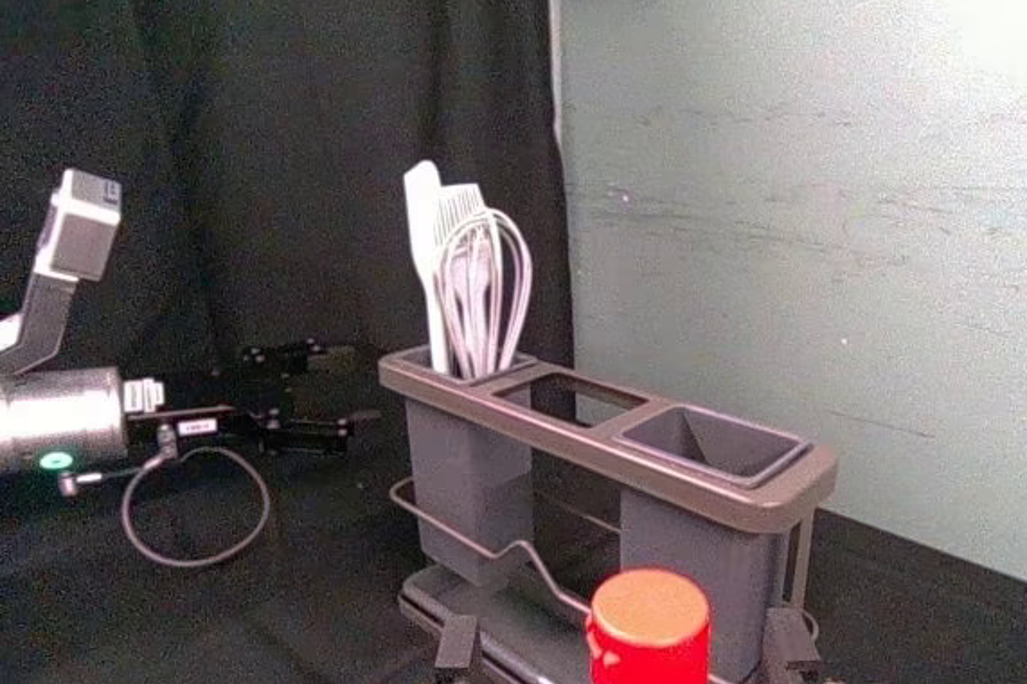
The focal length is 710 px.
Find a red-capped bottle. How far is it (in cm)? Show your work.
Location: (650, 623)
Opposite edges: (592, 673), (705, 675)
Size in pixels = sqrt((705 - 592)^2 + (675 - 673)^2) = 113 px
Actual size: about 2.7 cm
Distance = focal length * actual size / size in pixels = 710 * 2.7 / 113 = 17.0 cm
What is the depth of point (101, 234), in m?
0.351
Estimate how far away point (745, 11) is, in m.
0.786
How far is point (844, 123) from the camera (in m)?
0.746
